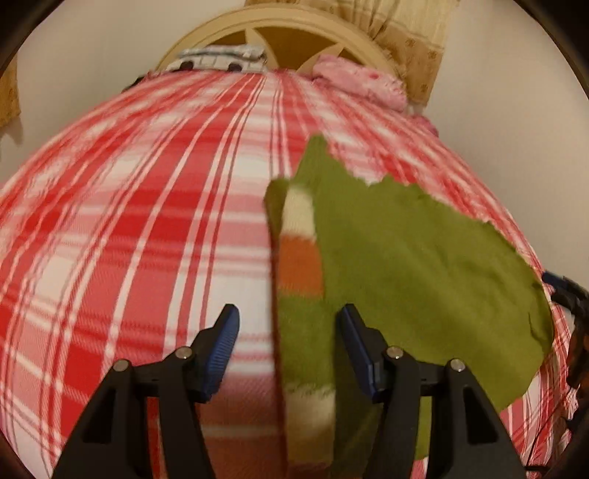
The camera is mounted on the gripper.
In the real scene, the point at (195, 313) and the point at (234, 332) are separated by 3 centimetres, point to point.
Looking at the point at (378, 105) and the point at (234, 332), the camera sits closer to the point at (234, 332).
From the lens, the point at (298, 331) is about 11 centimetres away.
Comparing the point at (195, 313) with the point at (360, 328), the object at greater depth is the point at (195, 313).
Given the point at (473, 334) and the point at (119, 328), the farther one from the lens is the point at (473, 334).
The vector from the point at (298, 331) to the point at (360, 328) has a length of 3 centimetres.
